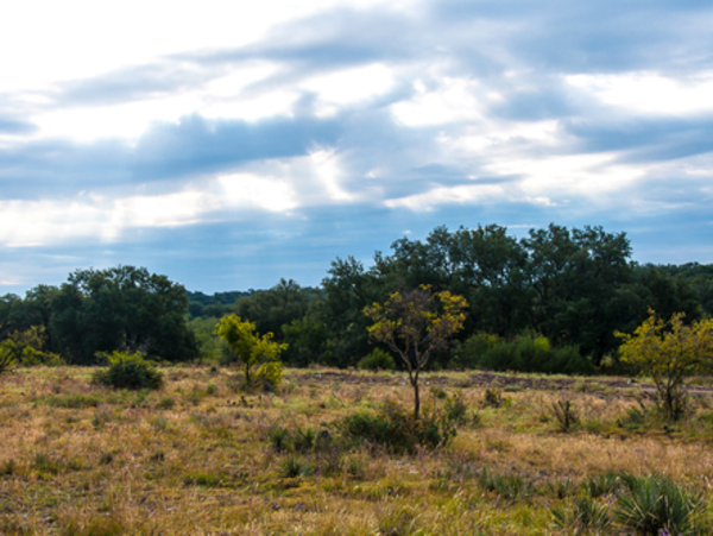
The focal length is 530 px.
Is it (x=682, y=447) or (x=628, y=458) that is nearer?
(x=628, y=458)

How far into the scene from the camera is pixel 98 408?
14.7 metres

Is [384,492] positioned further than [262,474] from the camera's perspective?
No

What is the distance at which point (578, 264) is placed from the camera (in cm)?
4584

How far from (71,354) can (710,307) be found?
6971 centimetres

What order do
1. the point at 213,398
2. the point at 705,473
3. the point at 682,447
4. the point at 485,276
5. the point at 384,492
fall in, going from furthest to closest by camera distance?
the point at 485,276
the point at 213,398
the point at 682,447
the point at 705,473
the point at 384,492

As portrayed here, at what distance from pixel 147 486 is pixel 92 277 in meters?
55.7

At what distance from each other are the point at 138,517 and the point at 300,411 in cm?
1013

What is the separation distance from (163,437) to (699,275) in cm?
7822

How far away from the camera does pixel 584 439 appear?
1166 centimetres

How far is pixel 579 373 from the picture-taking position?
36250 millimetres

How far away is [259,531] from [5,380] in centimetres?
2109

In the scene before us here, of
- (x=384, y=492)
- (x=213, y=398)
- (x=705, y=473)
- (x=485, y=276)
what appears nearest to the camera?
(x=384, y=492)

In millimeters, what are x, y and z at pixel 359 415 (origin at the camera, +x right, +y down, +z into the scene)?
(63, 3136, 11188)

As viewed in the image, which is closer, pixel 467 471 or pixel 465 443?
pixel 467 471

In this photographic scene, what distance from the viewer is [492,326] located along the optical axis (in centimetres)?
4641

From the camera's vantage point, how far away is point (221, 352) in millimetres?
63250

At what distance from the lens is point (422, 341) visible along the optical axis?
13.2m

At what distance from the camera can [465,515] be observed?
5391 millimetres

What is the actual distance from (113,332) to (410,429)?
167ft

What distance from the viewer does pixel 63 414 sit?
13211 millimetres

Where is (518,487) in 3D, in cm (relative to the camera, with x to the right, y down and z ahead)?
(212, 288, 688)

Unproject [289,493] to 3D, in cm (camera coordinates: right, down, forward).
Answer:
(-87, 294, 684)
